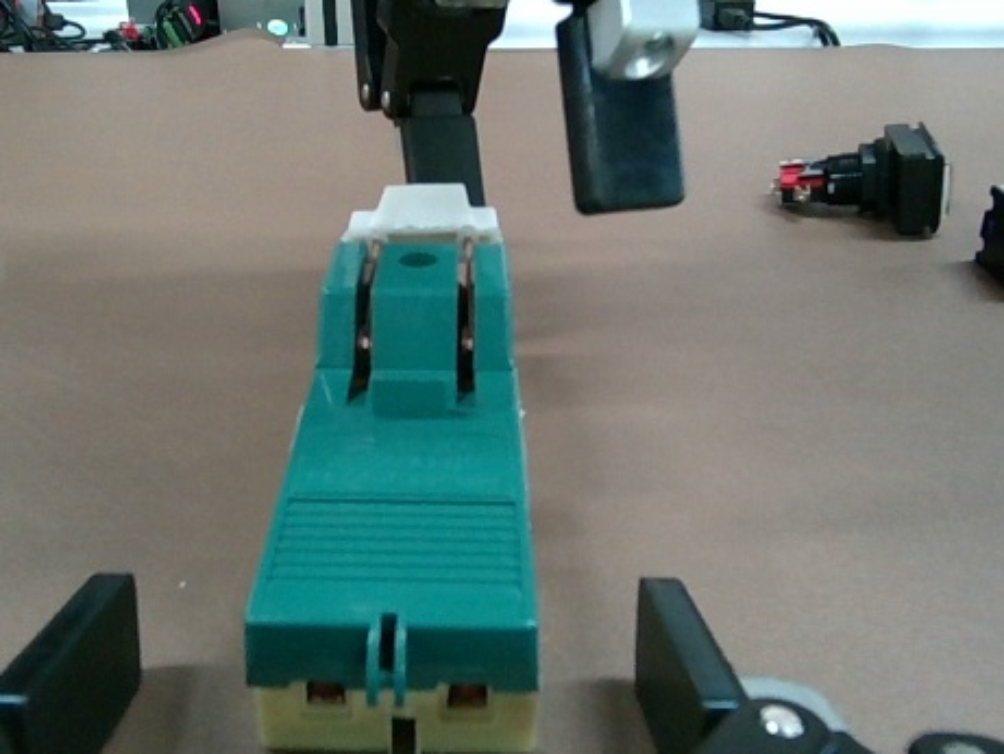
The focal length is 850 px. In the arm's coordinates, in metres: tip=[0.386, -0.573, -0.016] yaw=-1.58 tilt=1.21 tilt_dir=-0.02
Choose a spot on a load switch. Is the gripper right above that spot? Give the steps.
Load switch: at (403, 504)
Going straight down, the gripper lands at: (389, 627)
Error right in the image ≈ 0.004 m
Error up in the image ≈ -0.005 m, ignoring height (the point only appears above the landing spot because of the viewpoint)
Image right, in the arm's axes = (cos(yaw), sin(yaw)) = (cos(-1.58), sin(-1.58)) = (-0.009, -1.000)
Image up, in the arm's axes = (-sin(yaw), cos(yaw)) = (1.000, -0.009)
Move = error right × image right + error up × image up = 0.004 × (-0.009, -1.000) + (-0.005) × (1.000, -0.009) = (-0.005, -0.004) m
New position = tip + move = (0.386, -0.573) + (-0.005, -0.004) = (0.381, -0.577) m
Distance to move = √((-0.005)² + (-0.004)²) = 0.006 m
Lined up (within 0.02 m)? 0.006 < 0.02, so yes
